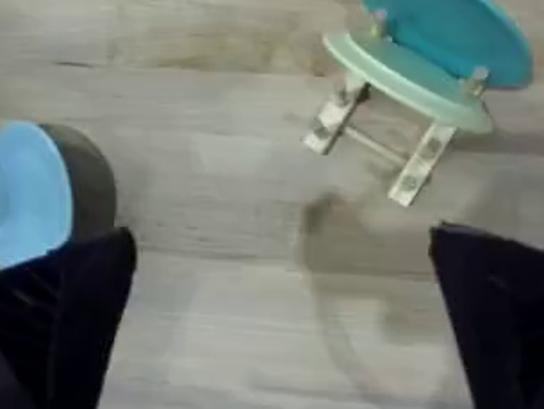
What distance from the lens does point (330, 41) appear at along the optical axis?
0.366 m

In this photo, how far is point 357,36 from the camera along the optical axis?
38.0cm

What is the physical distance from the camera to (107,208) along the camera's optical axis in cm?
48.9

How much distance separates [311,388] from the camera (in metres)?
0.464

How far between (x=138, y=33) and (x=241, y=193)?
0.143 m

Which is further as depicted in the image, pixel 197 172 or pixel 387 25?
pixel 197 172

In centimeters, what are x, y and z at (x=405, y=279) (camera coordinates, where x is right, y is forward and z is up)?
(9.3, 45.2, -5.2)

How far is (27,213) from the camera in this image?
489 mm

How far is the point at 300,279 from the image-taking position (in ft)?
1.525

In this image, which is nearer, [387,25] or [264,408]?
[387,25]

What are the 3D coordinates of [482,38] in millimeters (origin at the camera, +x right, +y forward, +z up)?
(116, 357, 91)

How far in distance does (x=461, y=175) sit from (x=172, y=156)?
206 millimetres

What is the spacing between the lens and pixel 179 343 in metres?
0.480

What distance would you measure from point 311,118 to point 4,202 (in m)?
0.239

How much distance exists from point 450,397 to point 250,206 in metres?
0.191

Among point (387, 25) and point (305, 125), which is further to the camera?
point (305, 125)

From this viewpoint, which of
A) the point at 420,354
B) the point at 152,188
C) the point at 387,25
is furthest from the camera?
the point at 152,188

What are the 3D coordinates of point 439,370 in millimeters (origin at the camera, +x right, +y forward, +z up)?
(115, 449, -114)

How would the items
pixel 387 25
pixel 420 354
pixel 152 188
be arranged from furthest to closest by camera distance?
pixel 152 188, pixel 420 354, pixel 387 25

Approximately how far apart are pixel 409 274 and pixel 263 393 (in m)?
0.135

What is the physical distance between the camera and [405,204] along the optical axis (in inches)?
17.15

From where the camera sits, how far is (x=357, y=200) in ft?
1.500

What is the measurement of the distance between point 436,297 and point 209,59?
9.18 inches
